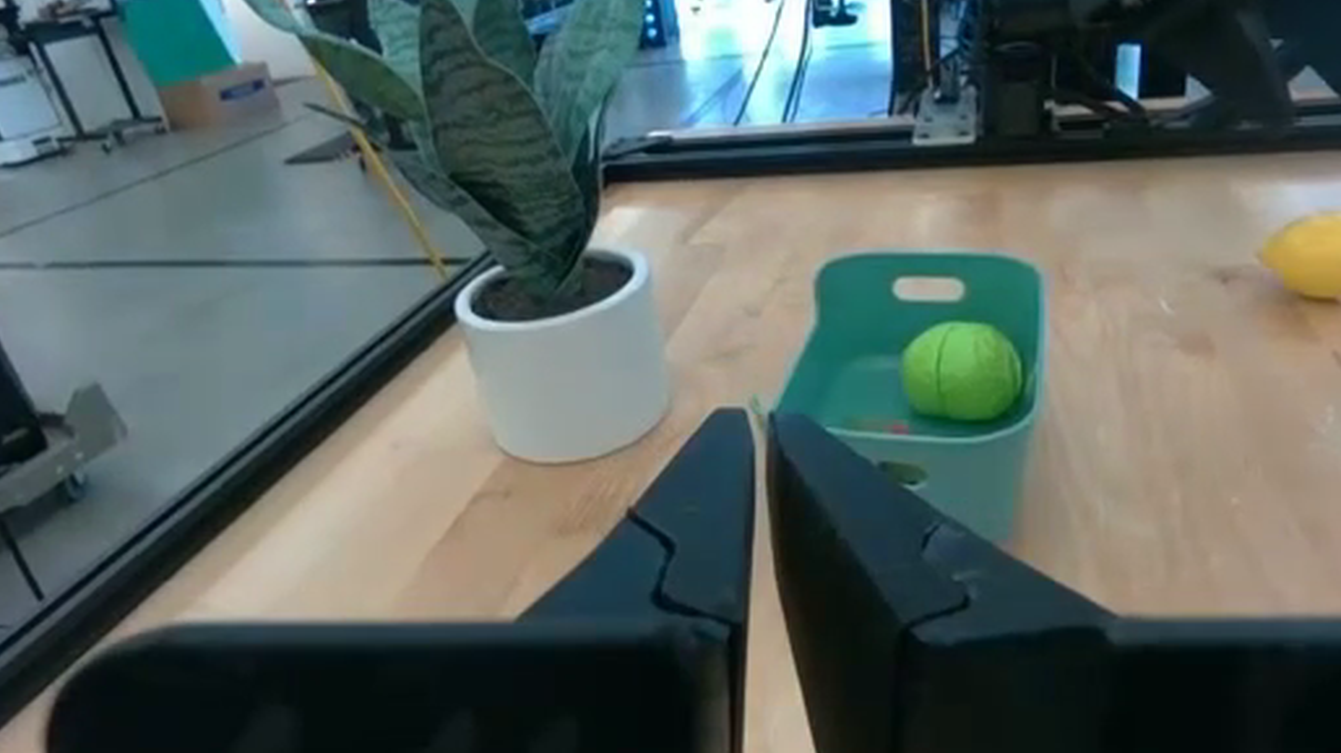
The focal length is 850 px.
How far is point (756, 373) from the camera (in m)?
0.45
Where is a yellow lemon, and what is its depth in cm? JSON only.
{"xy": [1331, 256], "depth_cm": 41.0}
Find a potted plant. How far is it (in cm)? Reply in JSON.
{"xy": [490, 105], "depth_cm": 31.6}
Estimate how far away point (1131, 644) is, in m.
0.04
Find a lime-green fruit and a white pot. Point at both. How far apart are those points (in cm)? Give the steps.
Lime-green fruit: at (959, 366), depth ≈ 36.1 cm
White pot: at (571, 368), depth ≈ 37.9 cm
Offset in the image plane ≈ 16.8 cm
Depth offset = 37.9 − 36.1 = 1.8 cm
Distance = √(offset in the image plane² + depth offset²) = √(16.8² + 1.8²) = 16.9 cm
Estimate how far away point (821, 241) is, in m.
0.60
